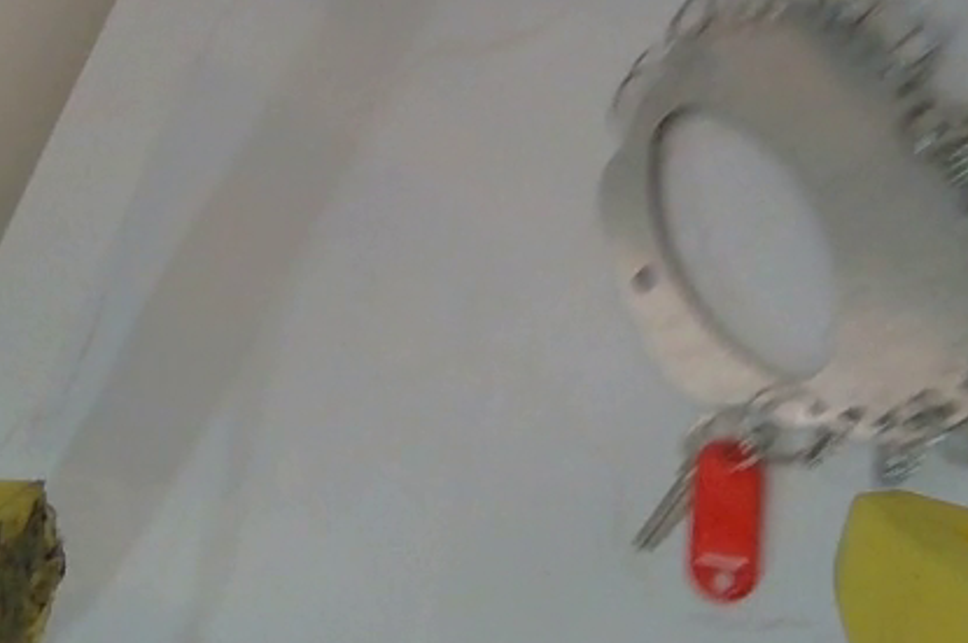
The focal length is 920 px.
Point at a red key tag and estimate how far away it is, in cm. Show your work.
Pixel: (726, 516)
Opposite edges: (721, 599), (730, 441)
Apparent size = √((730 − 721)² + (599 − 441)²) = 158 px
Actual size ≈ 4.7 cm
Distance from the camera = focal length × actual size / apparent size = 920 × 4.7 / 158 = 27.4 cm
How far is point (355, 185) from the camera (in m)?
0.468
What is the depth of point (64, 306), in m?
0.620
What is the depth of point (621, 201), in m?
0.358
